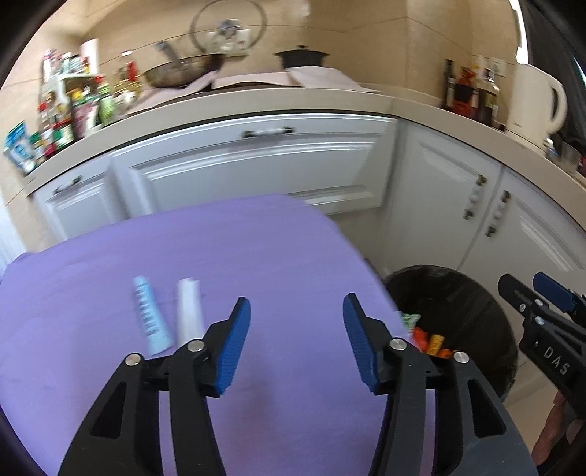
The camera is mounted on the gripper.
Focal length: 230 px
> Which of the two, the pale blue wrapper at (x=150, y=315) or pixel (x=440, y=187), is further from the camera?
Pixel (x=440, y=187).
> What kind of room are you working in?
You are in a kitchen, with cabinets and a countertop holding pans and bottles.
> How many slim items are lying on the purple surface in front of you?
There are two slim items lying on it.
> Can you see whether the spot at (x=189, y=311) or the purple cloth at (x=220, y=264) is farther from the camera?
The purple cloth.
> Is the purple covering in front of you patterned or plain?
Plain, with no pattern
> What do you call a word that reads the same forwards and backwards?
A word that reads the same in both directions is called a palindrome.
